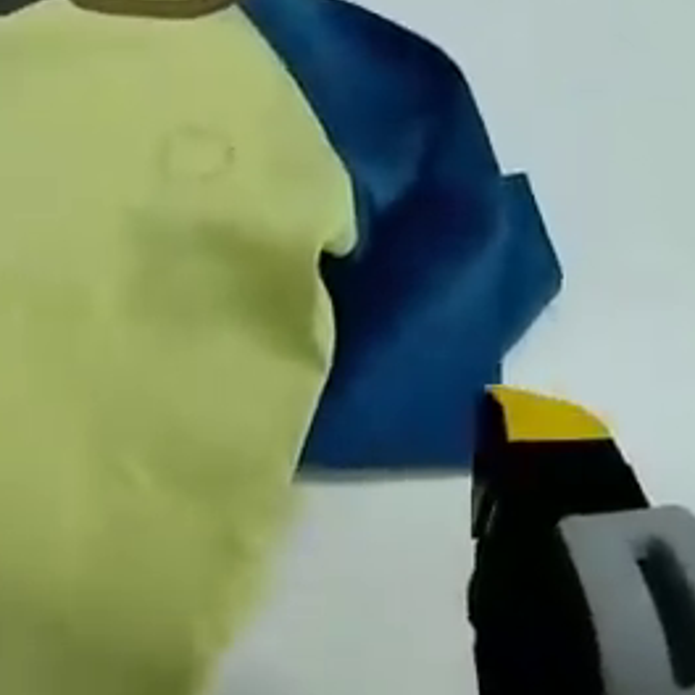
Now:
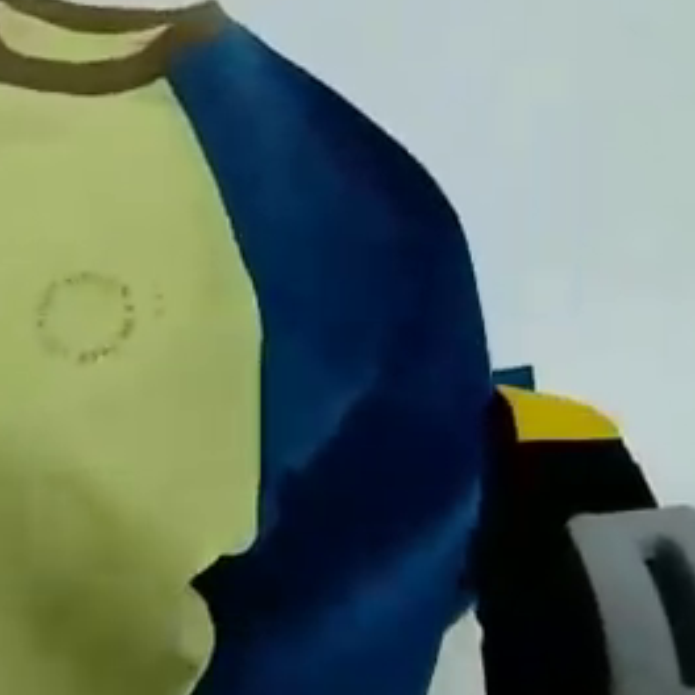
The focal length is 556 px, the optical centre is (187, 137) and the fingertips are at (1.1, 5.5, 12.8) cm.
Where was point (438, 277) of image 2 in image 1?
[454, 109]
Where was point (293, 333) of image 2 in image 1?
[361, 153]
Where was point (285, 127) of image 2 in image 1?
[339, 34]
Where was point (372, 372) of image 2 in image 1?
[421, 169]
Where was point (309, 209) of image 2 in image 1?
[366, 83]
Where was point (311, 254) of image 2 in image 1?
[366, 107]
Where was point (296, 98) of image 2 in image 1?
[344, 16]
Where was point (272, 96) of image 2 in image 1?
[324, 15]
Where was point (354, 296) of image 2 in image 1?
[400, 128]
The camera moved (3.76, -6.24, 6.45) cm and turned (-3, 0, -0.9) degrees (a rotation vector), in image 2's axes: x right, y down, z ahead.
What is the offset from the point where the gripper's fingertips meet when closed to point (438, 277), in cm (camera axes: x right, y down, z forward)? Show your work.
In image 1: (454, 109)
Lens distortion: too large to triangulate
Estimated depth ≈ 14.4 cm
Right of the camera ≈ 7.2 cm
Down from the camera ≈ 4.0 cm
From the fingertips = (right, down, depth) - fingertips = (7.2, 4.0, 14.4) - (1.1, 5.5, 12.8) = (6.1, -1.5, 1.6) cm
Between the fingers? no
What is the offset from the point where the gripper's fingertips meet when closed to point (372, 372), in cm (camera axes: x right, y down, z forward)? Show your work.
In image 1: (421, 169)
Lens distortion: too large to triangulate
Estimated depth ≈ 13.7 cm
Right of the camera ≈ 5.1 cm
Down from the camera ≈ 6.4 cm
From the fingertips = (right, down, depth) - fingertips = (5.1, 6.4, 13.7) - (1.1, 5.5, 12.8) = (4.0, 0.9, 0.9) cm
Between the fingers? maybe
